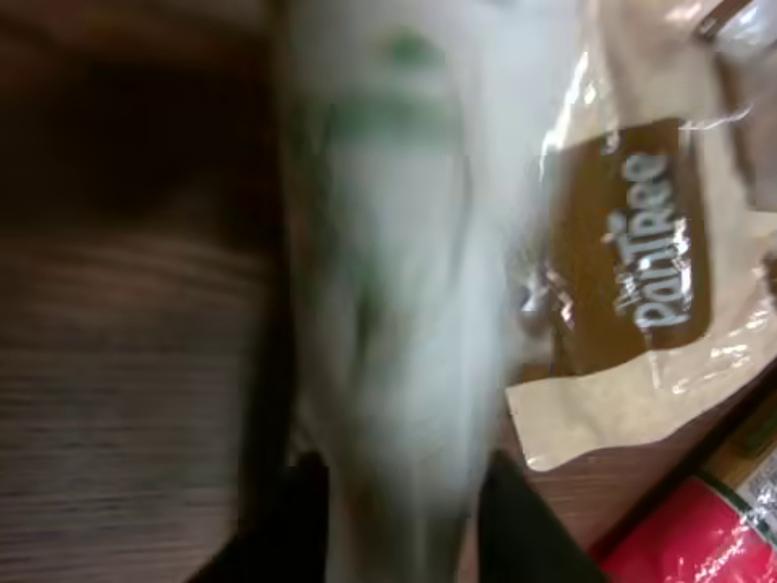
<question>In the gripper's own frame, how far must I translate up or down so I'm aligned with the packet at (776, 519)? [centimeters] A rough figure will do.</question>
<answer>Down by 9 cm</answer>
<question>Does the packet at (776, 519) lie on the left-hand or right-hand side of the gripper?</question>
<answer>Right</answer>
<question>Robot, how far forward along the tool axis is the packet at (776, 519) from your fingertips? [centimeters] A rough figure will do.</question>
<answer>7 cm</answer>
